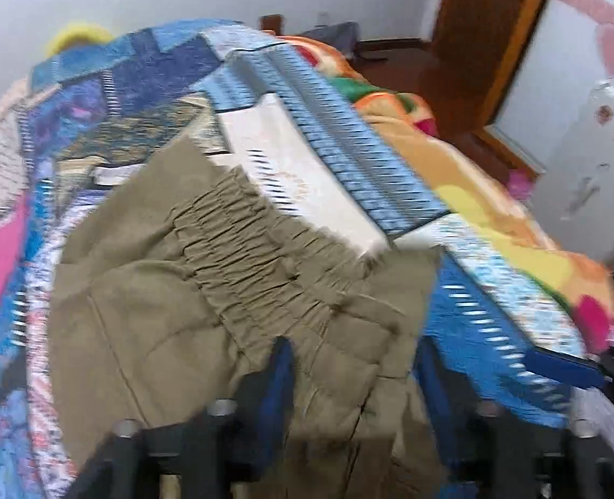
- What's the z-distance of the spot at pixel <428, 207> from the camera? [cm] A rough figure will do. Answer in JSON.
- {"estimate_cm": 33}
- Please give distance of the spot at pixel <558, 19> from the spot at pixel <529, 204>. [cm] A rough figure will do. Answer in JSON.
- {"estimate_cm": 73}
- Report the point-to-point distance between the spot at pixel <569, 97> and the spot at pixel <339, 207>. [cm] A rough figure will do. Answer in JSON.
- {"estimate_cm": 115}
- depth of the spot at pixel <94, 231>
[cm] A rough figure will do. Answer in JSON.
- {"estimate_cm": 23}
- Could you estimate how far the spot at pixel <495, 150> is from the camera? [cm] A rough figure will do. Answer in JSON.
- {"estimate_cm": 123}
- what is distance between the spot at pixel <428, 207> and the spot at pixel <495, 150>
[cm] A rough figure will do. Answer in JSON.
- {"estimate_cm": 120}
